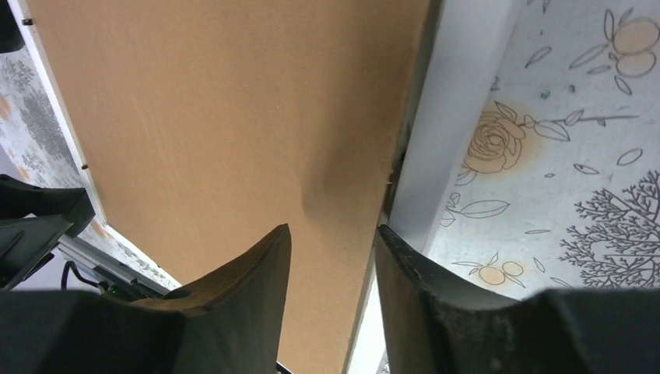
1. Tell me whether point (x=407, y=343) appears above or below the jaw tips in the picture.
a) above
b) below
b
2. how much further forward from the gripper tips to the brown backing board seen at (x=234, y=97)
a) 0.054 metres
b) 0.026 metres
a
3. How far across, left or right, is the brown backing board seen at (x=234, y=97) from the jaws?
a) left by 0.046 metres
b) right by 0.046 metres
a
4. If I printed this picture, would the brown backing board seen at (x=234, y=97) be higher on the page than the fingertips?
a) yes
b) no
a
